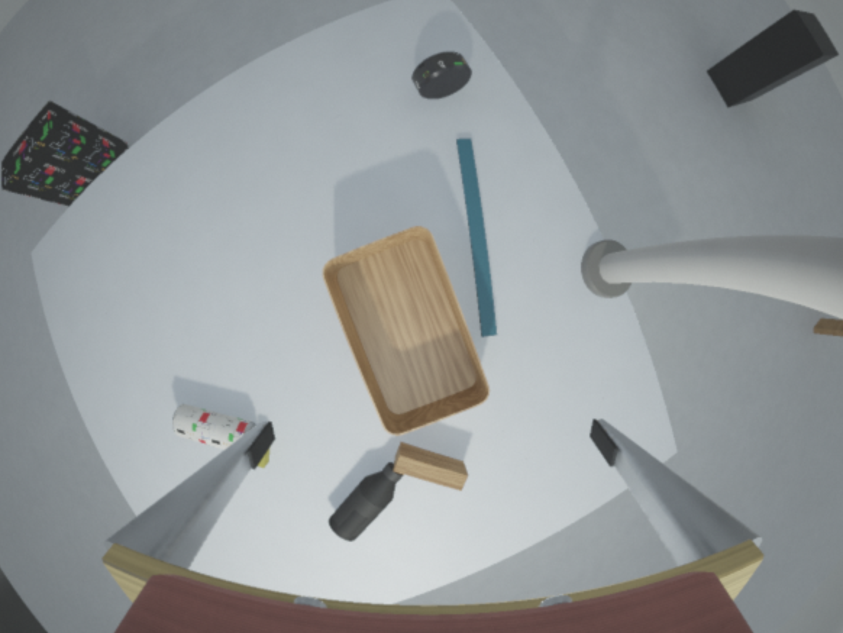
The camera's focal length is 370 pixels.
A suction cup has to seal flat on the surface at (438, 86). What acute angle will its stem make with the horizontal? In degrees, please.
0
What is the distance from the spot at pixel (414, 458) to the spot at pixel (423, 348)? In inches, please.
6.1
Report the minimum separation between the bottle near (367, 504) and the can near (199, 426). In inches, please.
6.1
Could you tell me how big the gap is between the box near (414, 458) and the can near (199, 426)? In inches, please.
8.5
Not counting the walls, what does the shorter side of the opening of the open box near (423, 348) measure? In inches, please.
5.3
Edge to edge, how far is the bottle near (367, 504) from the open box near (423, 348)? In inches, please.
2.6
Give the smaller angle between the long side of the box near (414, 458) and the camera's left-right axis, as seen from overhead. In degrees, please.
20
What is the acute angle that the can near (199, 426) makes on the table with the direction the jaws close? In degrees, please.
10
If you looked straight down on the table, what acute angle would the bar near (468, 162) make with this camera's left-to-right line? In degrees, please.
83
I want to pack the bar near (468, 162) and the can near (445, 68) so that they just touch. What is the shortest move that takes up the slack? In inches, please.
3.0
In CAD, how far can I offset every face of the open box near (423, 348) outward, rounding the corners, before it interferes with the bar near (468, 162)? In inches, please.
0.9
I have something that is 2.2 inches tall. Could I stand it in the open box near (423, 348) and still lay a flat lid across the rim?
yep
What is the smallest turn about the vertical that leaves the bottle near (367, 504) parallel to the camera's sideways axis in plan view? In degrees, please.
52
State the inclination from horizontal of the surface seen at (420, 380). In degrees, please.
0
